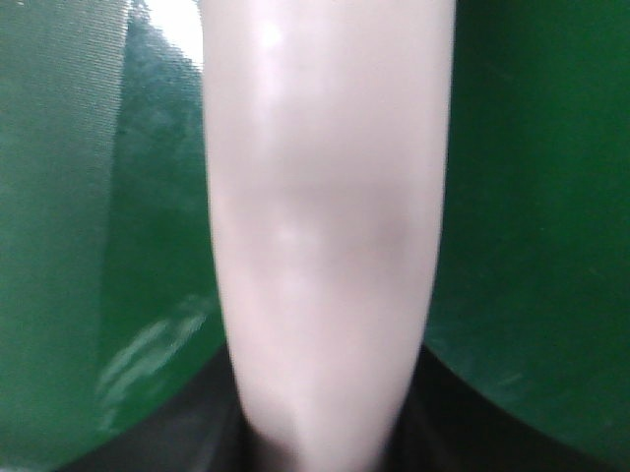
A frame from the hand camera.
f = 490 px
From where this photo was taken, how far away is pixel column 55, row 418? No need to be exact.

It's 0.22 meters away.

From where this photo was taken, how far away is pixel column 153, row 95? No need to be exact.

It's 0.18 meters away.

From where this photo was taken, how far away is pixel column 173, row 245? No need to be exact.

It's 0.20 meters away.

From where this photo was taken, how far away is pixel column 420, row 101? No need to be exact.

It's 0.08 meters away.

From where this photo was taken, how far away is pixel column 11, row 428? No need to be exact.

It's 0.22 meters away.

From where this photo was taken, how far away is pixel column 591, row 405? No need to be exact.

It's 0.20 meters away.

